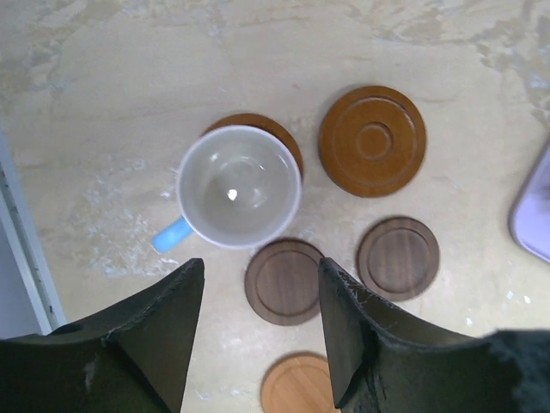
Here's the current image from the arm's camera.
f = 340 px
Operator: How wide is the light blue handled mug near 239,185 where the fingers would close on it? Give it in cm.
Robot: 8.3 centimetres
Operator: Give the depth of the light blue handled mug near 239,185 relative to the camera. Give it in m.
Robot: 0.328 metres
